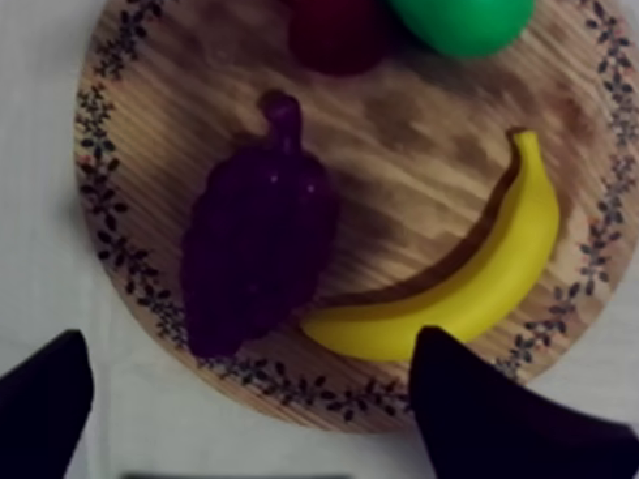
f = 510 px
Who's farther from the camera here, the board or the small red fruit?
the board
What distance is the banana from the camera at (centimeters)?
22.1 cm
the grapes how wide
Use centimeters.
6.2 cm
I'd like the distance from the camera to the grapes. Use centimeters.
20.9 cm
